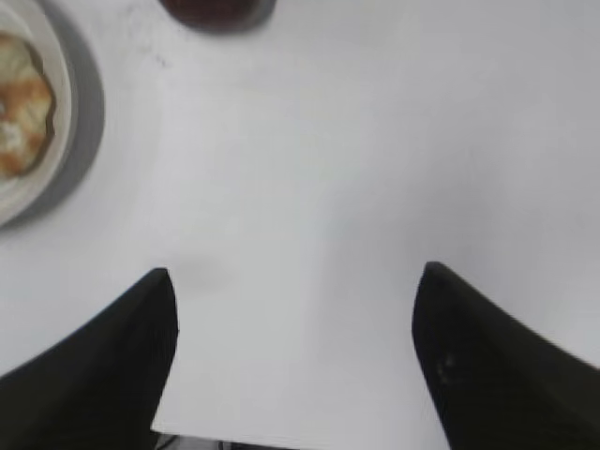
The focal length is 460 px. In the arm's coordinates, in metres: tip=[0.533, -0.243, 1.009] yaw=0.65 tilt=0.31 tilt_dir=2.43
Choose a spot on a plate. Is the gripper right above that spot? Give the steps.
Plate: pixel (59, 123)
Where the gripper would land: (312, 204)
Error right in the picture ~ -0.173 m
Error up in the picture ~ 0.059 m
Picture right, in the arm's axes = (cos(yaw), sin(yaw)) = (cos(0.65), sin(0.65)) = (0.796, 0.605)
Picture up, in the arm's axes = (-sin(yaw), cos(yaw)) = (-0.605, 0.796)
Move = error right * picture right + error up * picture up = -0.173 * (0.796, 0.605) + 0.059 * (-0.605, 0.796) = (-0.173, -0.058) m
New position = tip + move = (0.533, -0.243) + (-0.173, -0.058) = (0.360, -0.301) m
Distance to move = sqrt((-0.173)**2 + (-0.058)**2) = 0.182 m
Lined up (within 0.02 m)? 0.182 >= 0.02, so no
